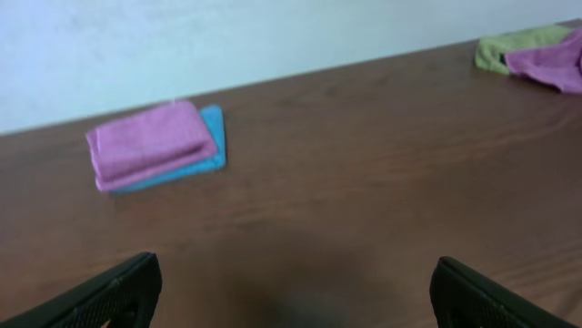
What is the remaining forward travel for the fingers to reach the fluffy purple terry cloth at (155, 141)? Reply in plain English.
Answer: The fluffy purple terry cloth at (155, 141) is 0.287 meters ahead.
Is the target, the fluffy purple terry cloth at (155, 141), left or right of where the fingers are? Reply in plain English.
Answer: For the fluffy purple terry cloth at (155, 141), it's left.
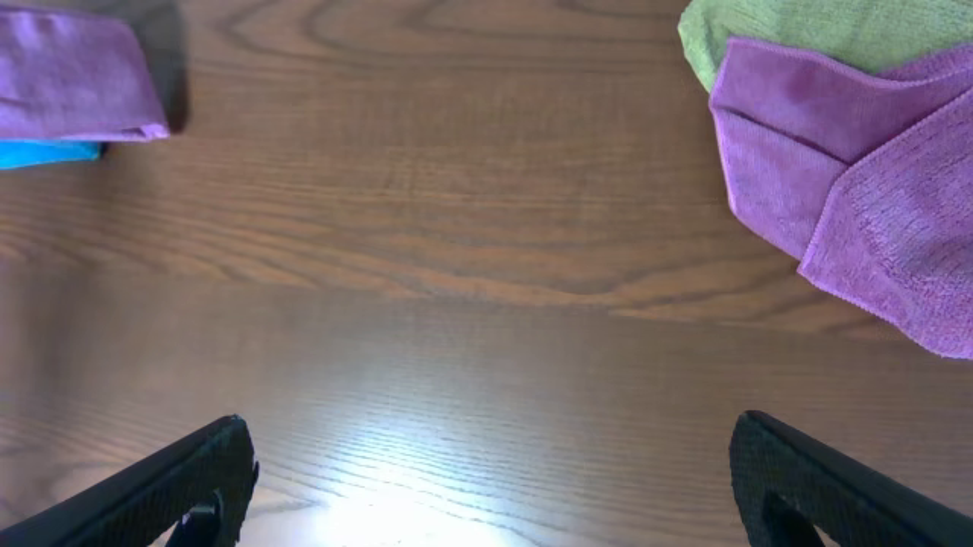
What is the remaining forward travel for the fingers to reach the lilac cloth at (846, 142)? Reply in plain English.
Answer: The lilac cloth at (846, 142) is 0.261 meters ahead.
Is the target, the green cloth at (873, 32), left or right of where the fingers are? Reply in plain English.
Answer: For the green cloth at (873, 32), it's right.
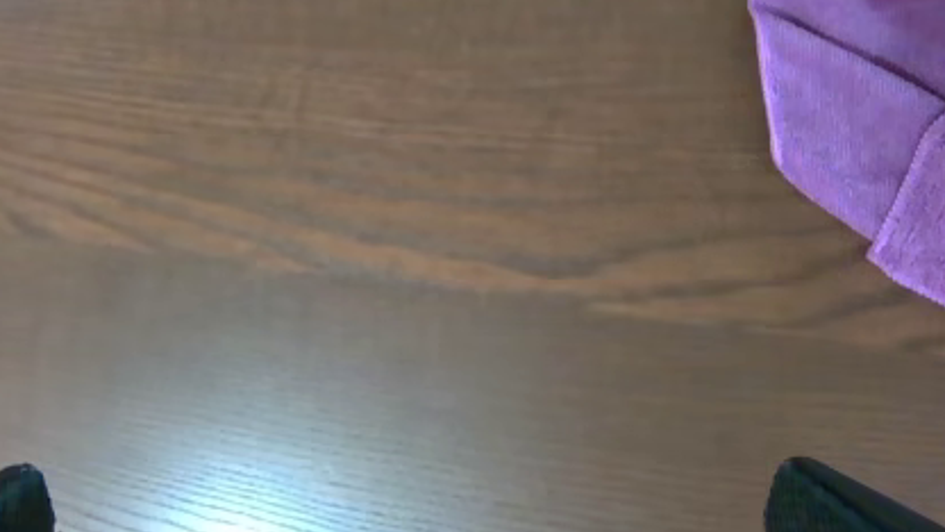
What is the remaining forward travel for the fingers to reach the purple cloth at (943, 67)? Reply in plain English.
Answer: The purple cloth at (943, 67) is 0.264 meters ahead.
Is the target, the purple cloth at (943, 67), left or right of where the fingers are? Reply in plain English.
Answer: For the purple cloth at (943, 67), it's right.
